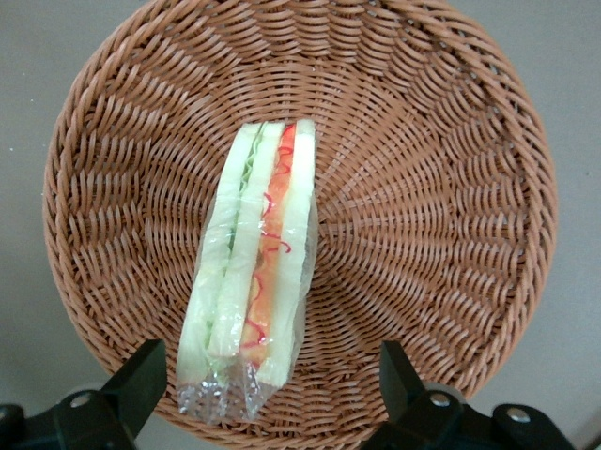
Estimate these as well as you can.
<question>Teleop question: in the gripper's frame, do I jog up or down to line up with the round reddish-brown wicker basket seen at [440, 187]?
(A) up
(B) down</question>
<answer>A</answer>
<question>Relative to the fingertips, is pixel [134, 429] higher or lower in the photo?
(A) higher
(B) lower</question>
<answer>B</answer>
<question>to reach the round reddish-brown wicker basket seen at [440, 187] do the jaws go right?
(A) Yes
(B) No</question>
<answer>A</answer>
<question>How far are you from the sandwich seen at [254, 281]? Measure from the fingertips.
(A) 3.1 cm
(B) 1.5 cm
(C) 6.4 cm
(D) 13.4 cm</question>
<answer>A</answer>
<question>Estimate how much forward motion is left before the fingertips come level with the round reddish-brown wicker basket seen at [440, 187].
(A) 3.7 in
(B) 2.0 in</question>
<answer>A</answer>
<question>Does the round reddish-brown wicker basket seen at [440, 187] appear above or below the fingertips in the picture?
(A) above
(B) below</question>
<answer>A</answer>
